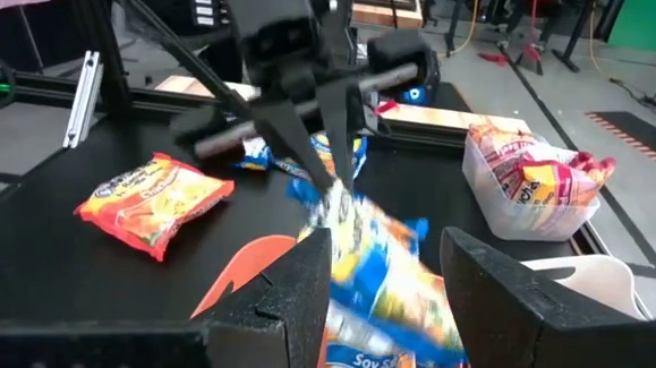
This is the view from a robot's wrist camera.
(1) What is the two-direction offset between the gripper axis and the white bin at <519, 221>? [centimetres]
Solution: Right 18.7 centimetres; down 14.7 centimetres
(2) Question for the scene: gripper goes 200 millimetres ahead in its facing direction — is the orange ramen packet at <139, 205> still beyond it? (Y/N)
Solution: Y
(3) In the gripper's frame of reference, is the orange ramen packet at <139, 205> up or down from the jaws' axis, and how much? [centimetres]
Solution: Down 10.5 centimetres
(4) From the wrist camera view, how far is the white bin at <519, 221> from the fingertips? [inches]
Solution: 15.6 inches
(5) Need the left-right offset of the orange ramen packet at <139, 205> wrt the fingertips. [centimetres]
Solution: Left 25.0 centimetres
